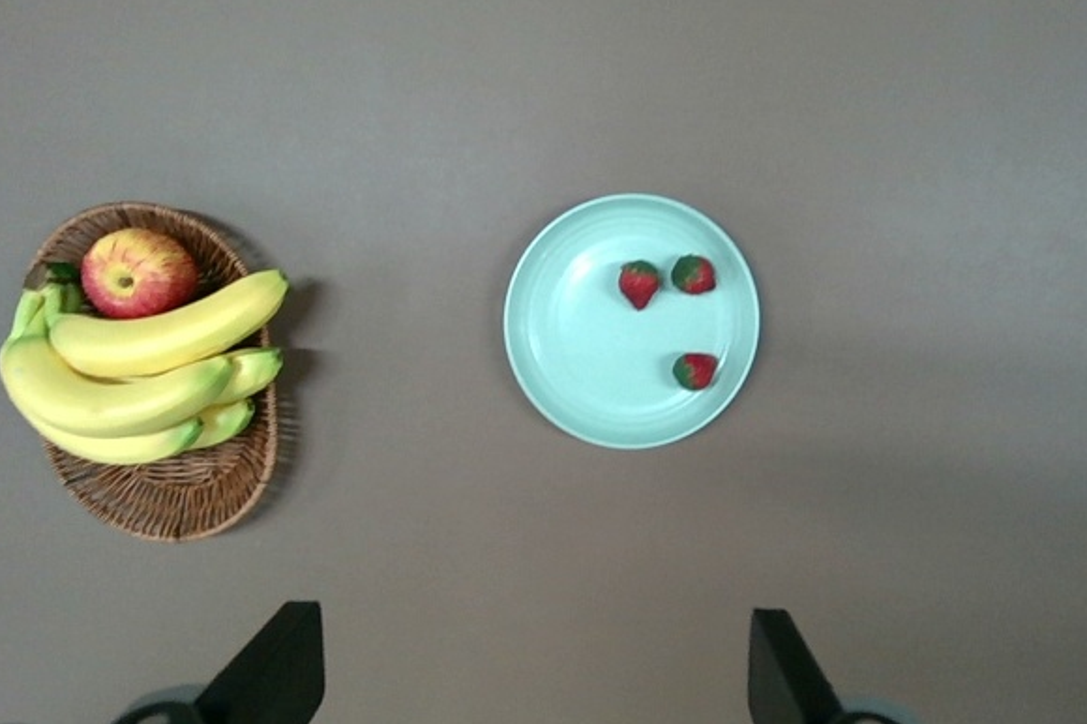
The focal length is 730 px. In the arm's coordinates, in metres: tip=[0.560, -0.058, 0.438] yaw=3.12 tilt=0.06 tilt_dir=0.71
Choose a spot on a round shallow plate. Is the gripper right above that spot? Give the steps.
Round shallow plate: pixel (591, 359)
Going straight down, the gripper lands at: (594, 384)
Gap right in the image: about -0.002 m
Gap up in the image: about 0.021 m
Image right, in the arm's axes = (cos(yaw), sin(yaw)) = (cos(3.12), sin(3.12)) = (-1.000, 0.022)
Image up, in the arm's axes = (-sin(yaw), cos(yaw)) = (-0.022, -1.000)
Move = gap right * image right + gap up * image up = -0.002 * (-1.000, 0.022) + 0.021 * (-0.022, -1.000) = (0.002, -0.021) m
Goal = tip + move = (0.560, -0.058) + (0.002, -0.021) = (0.562, -0.079) m
Distance to move = sqrt(0.002^2 + (-0.021)^2) = 0.021 m
Lined up (within 0.02 m)? 0.021 >= 0.02, so no
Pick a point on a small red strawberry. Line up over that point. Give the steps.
Small red strawberry: pixel (638, 274)
Going straight down, the gripper lands at: (594, 384)
Gap right in the image: about 0.036 m
Gap up in the image: about 0.088 m
Image right, in the arm's axes = (cos(yaw), sin(yaw)) = (cos(3.12), sin(3.12)) = (-1.000, 0.022)
Image up, in the arm's axes = (-sin(yaw), cos(yaw)) = (-0.022, -1.000)
Move = gap right * image right + gap up * image up = 0.036 * (-1.000, 0.022) + 0.088 * (-0.022, -1.000) = (-0.038, -0.087) m
Goal = tip + move = (0.560, -0.058) + (-0.038, -0.087) = (0.522, -0.145) m
Distance to move = sqrt((-0.038)^2 + (-0.087)^2) = 0.095 m
Lined up before the move (within 0.02 m)? 0.095 >= 0.02, so no
